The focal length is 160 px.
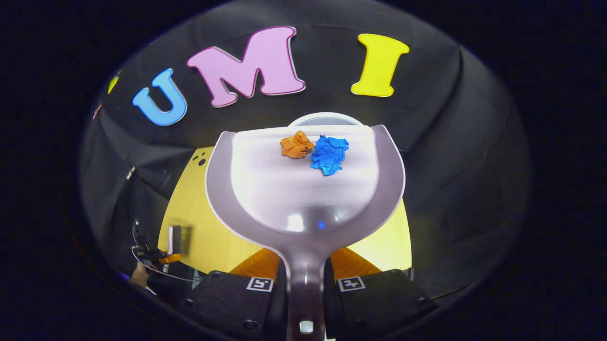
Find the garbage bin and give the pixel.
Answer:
(326, 118)

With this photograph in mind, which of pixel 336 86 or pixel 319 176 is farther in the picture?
pixel 336 86

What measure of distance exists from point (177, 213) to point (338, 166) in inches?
24.91

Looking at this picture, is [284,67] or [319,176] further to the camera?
[284,67]

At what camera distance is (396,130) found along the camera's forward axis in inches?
18.17

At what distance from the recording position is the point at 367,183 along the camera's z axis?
5.93 inches

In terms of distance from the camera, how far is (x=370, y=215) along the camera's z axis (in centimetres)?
12.8

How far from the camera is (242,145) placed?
0.563ft

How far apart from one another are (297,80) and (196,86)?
0.314 metres

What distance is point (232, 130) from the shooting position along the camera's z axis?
0.508 m

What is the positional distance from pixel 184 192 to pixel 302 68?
66.2cm

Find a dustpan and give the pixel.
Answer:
[265, 189]

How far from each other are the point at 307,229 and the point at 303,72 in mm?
384

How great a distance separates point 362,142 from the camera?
16.4cm

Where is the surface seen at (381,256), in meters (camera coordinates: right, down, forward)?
(0.186, 0.227, 0.285)

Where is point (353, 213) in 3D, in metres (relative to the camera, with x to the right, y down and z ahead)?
(0.048, 0.044, 0.141)

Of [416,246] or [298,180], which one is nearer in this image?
[298,180]

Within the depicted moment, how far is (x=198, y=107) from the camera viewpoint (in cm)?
37.3

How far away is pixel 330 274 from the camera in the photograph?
76 millimetres
